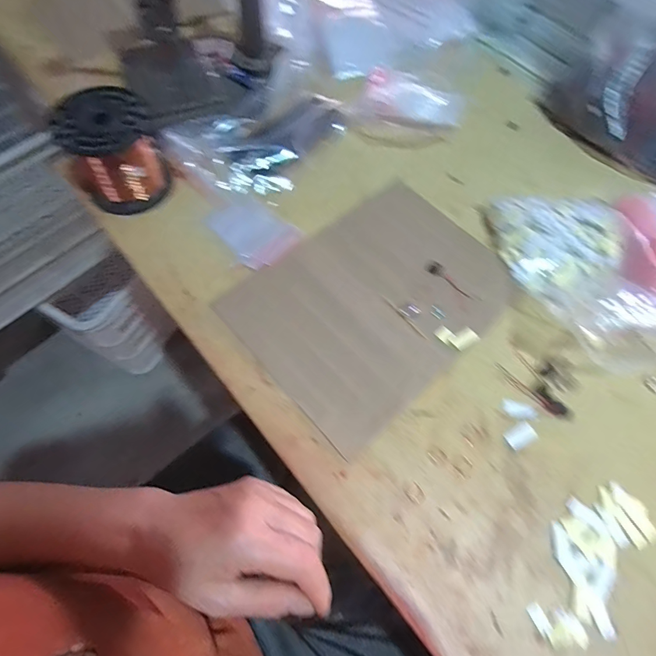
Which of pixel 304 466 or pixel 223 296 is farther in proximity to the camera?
pixel 223 296

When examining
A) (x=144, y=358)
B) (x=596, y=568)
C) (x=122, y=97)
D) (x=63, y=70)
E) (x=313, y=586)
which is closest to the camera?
(x=313, y=586)

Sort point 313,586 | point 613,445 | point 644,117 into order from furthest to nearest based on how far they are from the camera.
1. point 644,117
2. point 613,445
3. point 313,586

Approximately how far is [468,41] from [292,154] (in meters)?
0.375

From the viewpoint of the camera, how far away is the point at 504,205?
44.2 cm

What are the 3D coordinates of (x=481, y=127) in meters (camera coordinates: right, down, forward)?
(0.205, -0.267, 0.522)

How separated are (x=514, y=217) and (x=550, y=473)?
268 millimetres

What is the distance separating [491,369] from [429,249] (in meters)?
0.147

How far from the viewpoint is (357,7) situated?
0.623 m

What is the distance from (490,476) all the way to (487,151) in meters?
0.401

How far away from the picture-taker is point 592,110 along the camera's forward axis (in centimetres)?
50.0

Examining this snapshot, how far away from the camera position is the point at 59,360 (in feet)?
3.572

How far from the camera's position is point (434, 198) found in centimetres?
47.4

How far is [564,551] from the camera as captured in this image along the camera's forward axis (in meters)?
0.313

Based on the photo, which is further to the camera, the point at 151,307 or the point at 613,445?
the point at 151,307

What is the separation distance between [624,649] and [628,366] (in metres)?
0.232

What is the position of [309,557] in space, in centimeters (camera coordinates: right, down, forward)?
(-1.1, 14.1, 23.8)

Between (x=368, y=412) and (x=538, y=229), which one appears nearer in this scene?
(x=368, y=412)

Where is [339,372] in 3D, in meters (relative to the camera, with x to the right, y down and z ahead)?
(0.011, 0.043, 0.372)

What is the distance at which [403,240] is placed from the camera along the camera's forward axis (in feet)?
1.431

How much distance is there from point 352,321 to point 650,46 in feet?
1.609

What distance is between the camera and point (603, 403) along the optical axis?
14.48 inches

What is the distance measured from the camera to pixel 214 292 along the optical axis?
402 millimetres
